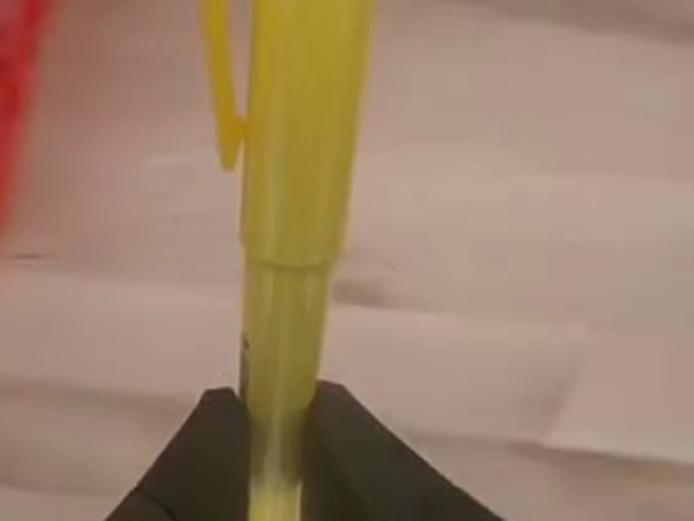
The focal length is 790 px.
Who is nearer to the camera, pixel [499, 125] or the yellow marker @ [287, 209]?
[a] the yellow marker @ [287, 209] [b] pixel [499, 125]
a

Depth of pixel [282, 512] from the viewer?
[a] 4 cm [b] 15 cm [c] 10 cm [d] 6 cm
c

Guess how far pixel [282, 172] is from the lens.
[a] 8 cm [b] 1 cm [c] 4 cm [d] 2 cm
a

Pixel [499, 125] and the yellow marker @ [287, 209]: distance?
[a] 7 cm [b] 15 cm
b

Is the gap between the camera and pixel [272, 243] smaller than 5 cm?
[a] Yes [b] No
b

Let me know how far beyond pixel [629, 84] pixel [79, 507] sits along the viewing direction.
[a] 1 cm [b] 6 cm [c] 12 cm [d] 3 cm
b

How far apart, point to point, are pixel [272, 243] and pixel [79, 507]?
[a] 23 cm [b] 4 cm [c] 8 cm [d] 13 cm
a

